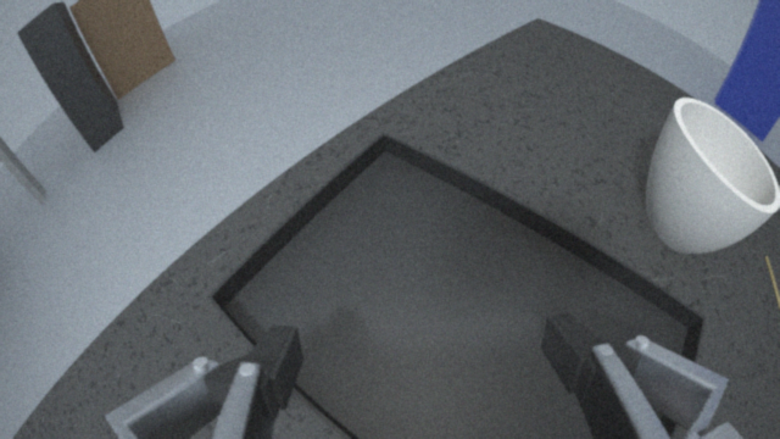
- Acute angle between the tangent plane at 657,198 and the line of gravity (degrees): 18
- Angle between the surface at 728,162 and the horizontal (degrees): 83
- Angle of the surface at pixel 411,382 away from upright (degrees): 90
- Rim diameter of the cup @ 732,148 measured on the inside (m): 0.076
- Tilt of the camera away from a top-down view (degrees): 35
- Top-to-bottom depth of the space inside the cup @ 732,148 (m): 0.065
